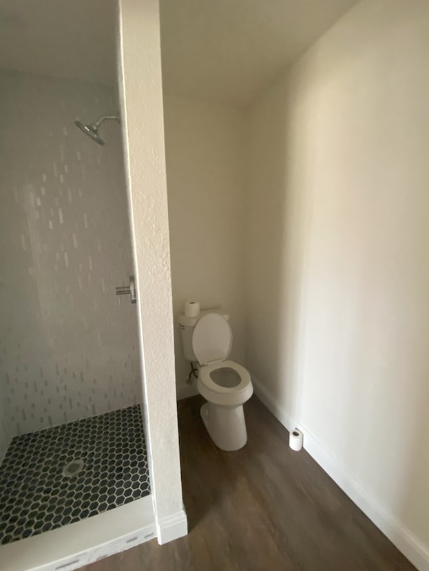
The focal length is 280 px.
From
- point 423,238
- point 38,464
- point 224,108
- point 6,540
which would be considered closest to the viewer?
point 423,238

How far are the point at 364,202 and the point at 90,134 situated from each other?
138 centimetres

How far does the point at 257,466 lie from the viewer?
67.4 inches

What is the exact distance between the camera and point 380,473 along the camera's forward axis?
1327mm

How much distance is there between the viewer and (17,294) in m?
1.77

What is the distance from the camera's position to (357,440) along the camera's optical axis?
1.44m

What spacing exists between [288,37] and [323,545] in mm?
2412

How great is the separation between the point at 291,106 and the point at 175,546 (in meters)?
2.36

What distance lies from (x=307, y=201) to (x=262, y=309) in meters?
0.92

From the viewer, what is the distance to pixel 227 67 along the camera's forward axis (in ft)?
5.25

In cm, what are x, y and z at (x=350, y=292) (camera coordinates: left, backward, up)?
(-67, -139, -3)

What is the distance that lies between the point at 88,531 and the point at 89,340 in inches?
41.8

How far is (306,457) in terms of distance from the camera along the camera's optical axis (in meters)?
1.76

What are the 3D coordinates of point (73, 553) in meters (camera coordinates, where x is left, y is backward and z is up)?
(0.61, -1.22, -1.16)

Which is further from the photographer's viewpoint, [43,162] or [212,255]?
[212,255]

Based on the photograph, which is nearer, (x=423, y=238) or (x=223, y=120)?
(x=423, y=238)

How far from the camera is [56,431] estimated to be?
197 centimetres

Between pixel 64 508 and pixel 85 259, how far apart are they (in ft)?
4.56

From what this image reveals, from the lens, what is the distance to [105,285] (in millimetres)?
1963

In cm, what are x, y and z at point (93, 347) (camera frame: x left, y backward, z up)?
(87, -202, -45)

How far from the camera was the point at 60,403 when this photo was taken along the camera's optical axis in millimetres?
1993

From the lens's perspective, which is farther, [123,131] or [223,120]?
[223,120]

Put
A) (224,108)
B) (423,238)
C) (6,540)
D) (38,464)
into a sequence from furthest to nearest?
(224,108), (38,464), (6,540), (423,238)
